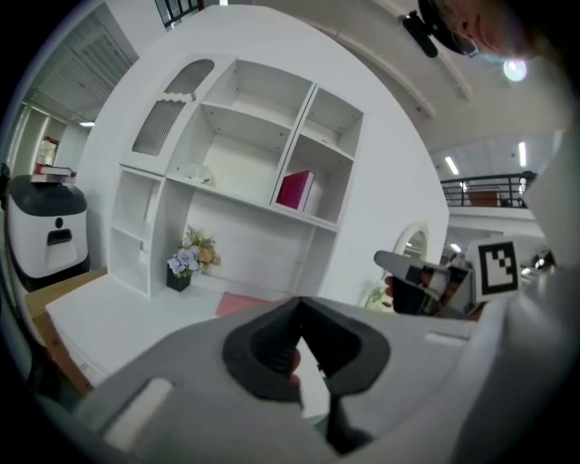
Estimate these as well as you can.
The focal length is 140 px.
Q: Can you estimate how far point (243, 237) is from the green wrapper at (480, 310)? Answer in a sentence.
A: This image doesn't seem to have a green wrapper in it.
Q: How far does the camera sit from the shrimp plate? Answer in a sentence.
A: This photo doesn't show any shrimp plate.
